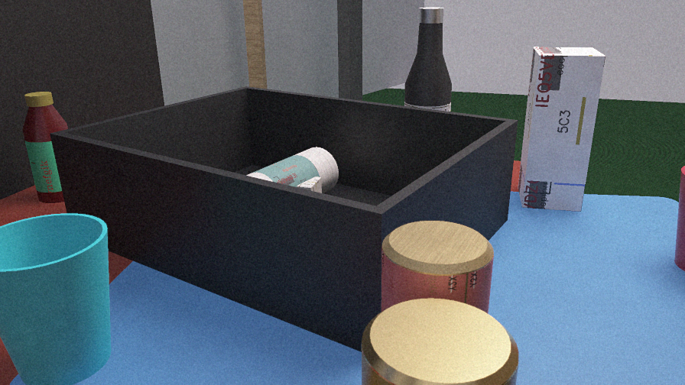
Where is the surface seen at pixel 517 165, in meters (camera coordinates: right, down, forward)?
(0.264, -0.041, 0.834)

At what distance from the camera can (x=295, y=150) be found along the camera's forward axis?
2.579 feet

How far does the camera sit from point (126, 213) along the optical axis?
54.8 cm

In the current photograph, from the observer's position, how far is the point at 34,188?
30.38 inches

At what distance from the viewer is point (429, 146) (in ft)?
2.183

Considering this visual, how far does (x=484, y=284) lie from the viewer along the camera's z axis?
31.7 cm

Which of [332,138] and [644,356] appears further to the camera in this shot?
[332,138]

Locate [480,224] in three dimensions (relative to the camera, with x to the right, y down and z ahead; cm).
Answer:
(14.1, 3.2, 56.5)

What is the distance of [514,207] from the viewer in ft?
2.247

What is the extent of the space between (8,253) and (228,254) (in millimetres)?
164

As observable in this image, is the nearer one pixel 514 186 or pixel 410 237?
pixel 410 237

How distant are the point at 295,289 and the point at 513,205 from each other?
35.5 centimetres

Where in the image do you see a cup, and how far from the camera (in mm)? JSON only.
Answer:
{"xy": [55, 297], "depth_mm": 362}

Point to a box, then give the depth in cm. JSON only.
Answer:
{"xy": [559, 127], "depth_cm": 63.9}

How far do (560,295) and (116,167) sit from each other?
0.430 metres

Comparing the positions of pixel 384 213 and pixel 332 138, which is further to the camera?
pixel 332 138

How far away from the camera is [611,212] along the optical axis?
66.6 centimetres

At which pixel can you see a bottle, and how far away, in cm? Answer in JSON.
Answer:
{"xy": [41, 144], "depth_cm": 69.1}

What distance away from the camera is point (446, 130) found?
0.647 metres

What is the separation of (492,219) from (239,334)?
0.299m
